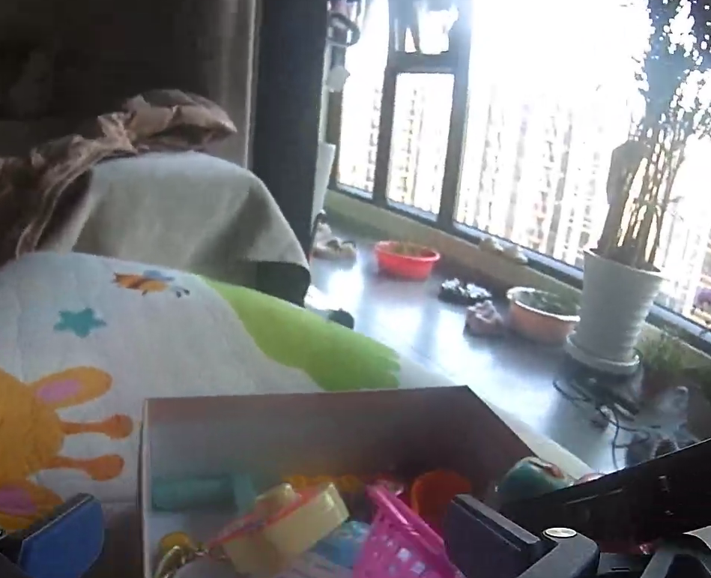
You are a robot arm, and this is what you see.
Could you estimate how far the spot at pixel (467, 25) is from the camera? Answer in a sentence.

The depth is 9.0 feet.

Where along the depth axis is the spot at pixel (300, 16), counting from the camera? Tell me briefly.

4.0 feet.

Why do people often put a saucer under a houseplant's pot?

To catch draining water.

The point at pixel (315, 406) and the spot at pixel (430, 354): which one is nearer to the camera? Tell me briefly.

Going with the point at pixel (315, 406).

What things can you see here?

A box of colourful plastic items, a pink basket, a cartoon-patterned mat or cover, a draped cloth, a tall potted plant, basins and a large window.

How big is the depth gap between the spot at pixel (300, 95) and the spot at pixel (85, 220)? Answer in a sentence.

The spot at pixel (300, 95) is 2.2 feet farther back.

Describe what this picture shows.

An open box of colourful plastic items sits in front of a patterned padded surface, with potted plants and basins on the floor beside a bright window.

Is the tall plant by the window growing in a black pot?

No, the pot is white.

